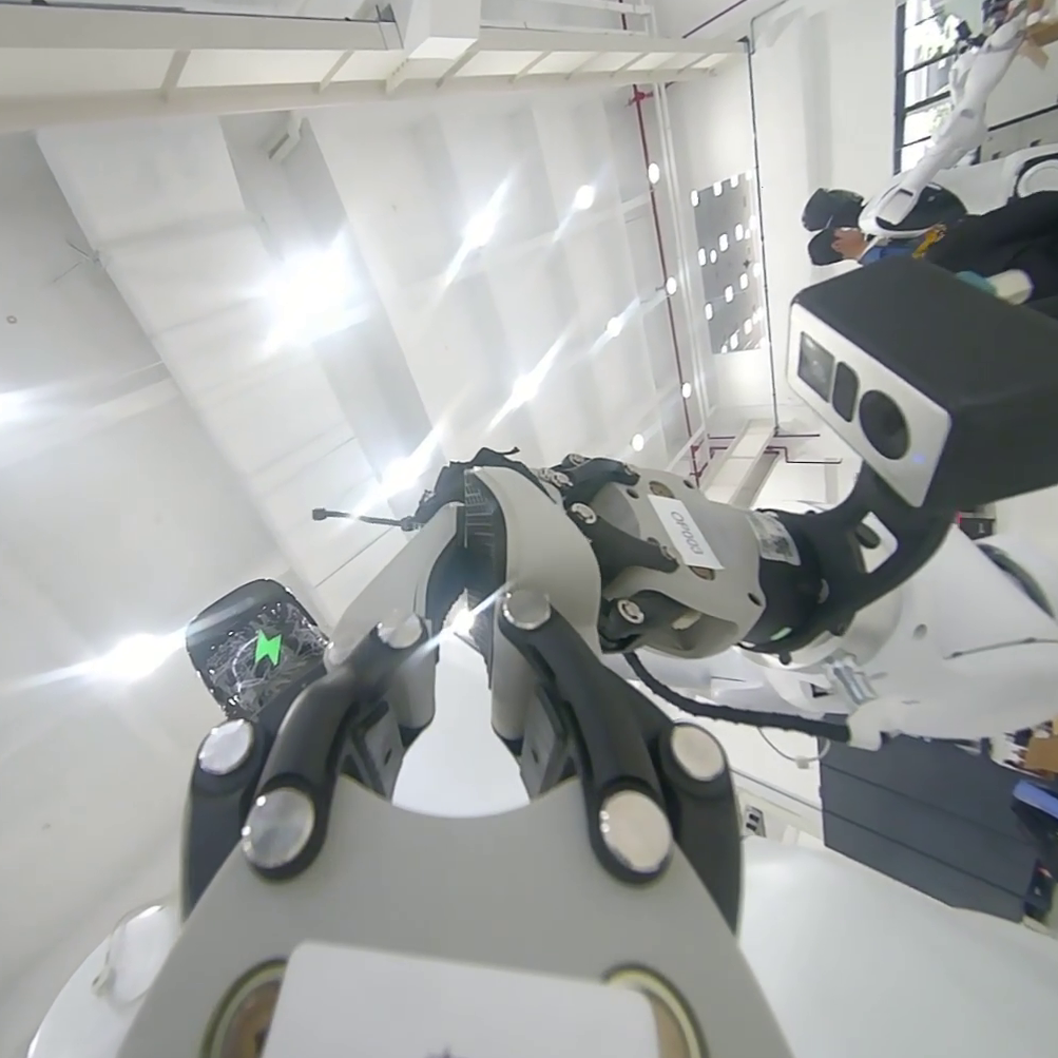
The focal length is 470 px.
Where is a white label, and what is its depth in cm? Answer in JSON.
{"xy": [356, 1017], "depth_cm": 4.3}
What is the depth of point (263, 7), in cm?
376.4
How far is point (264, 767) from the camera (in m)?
0.07
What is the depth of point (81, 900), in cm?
417.8
